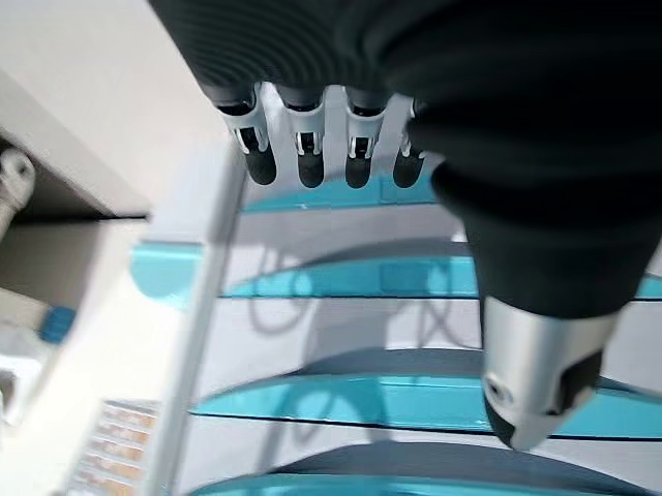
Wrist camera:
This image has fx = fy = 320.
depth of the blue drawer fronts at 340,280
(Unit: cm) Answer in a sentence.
It's roughly 29.0 cm from the lens.

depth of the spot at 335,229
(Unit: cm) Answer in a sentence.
It's roughly 32.9 cm from the lens.

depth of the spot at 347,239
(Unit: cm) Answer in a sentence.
It's roughly 32.0 cm from the lens.

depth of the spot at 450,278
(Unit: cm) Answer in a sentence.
It's roughly 26.5 cm from the lens.

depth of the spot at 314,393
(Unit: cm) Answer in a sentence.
It's roughly 25.2 cm from the lens.

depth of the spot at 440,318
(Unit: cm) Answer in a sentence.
It's roughly 26.1 cm from the lens.

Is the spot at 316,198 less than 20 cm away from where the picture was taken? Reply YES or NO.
NO

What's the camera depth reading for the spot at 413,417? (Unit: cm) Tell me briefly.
About 23.0 cm from the camera.

